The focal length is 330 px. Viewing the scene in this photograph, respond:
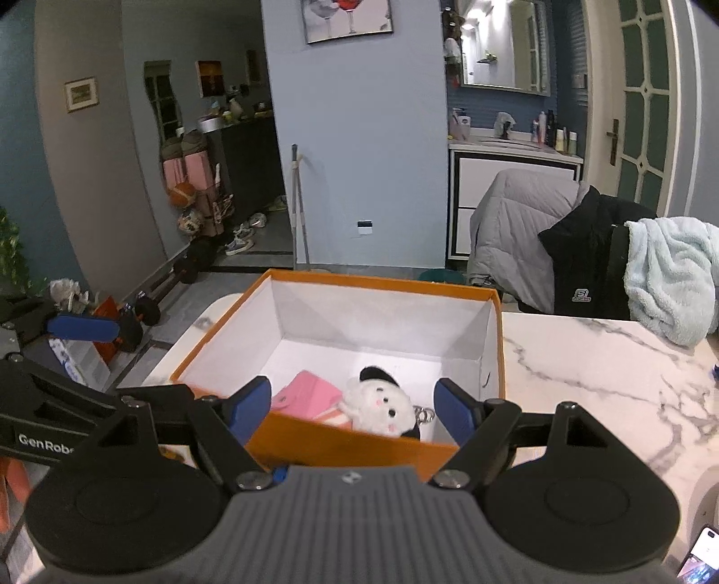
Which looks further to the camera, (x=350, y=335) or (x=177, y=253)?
(x=177, y=253)

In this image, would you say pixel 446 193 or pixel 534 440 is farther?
pixel 446 193

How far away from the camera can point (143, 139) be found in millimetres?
1946

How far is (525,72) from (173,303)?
2858 mm

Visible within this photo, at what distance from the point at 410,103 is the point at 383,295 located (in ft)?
4.786

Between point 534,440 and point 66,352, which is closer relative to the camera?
point 534,440

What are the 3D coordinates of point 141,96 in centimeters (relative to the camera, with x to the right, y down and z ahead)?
(-161.1, -155.7, 180.4)

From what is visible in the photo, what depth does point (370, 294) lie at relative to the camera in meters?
0.418

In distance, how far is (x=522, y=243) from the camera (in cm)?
78.8

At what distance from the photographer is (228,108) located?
2790 mm

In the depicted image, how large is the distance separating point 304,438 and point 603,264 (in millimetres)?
667

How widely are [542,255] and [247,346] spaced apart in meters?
0.726

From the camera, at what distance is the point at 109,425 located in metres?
0.066

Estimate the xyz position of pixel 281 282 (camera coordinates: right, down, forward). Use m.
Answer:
(-0.100, -0.027, 0.448)

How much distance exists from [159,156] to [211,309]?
234.4 cm

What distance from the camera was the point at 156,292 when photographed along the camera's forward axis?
2049mm

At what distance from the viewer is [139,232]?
2.094 m

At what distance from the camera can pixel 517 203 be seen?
78.2cm

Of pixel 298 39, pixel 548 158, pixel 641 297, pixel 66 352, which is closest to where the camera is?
pixel 641 297

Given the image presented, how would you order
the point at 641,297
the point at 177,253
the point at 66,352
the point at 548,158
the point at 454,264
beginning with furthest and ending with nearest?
the point at 177,253, the point at 454,264, the point at 548,158, the point at 66,352, the point at 641,297

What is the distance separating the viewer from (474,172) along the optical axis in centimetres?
164.0

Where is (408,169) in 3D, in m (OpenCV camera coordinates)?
(0.279, -0.702, 1.664)

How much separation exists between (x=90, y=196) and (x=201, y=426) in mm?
2368
